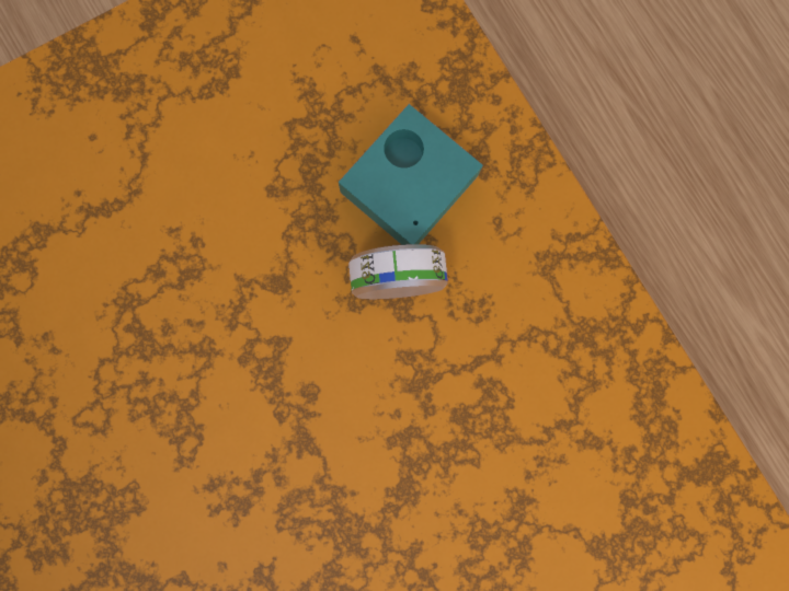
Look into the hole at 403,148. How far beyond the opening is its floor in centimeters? 2cm
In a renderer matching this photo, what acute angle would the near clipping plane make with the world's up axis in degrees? 83°
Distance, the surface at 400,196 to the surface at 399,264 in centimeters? 9cm
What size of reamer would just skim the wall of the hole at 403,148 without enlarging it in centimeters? 4cm
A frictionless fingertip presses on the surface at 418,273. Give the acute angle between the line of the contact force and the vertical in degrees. 21°
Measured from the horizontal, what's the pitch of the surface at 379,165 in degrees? 0°
